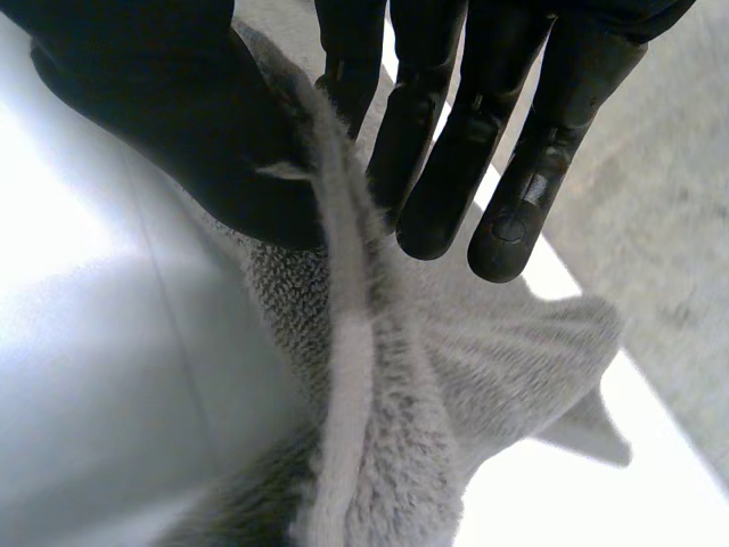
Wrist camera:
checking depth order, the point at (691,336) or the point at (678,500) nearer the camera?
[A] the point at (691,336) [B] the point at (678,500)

[B]

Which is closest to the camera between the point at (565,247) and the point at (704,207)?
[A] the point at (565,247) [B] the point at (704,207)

[B]

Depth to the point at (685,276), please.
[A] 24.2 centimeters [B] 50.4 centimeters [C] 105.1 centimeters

[B]

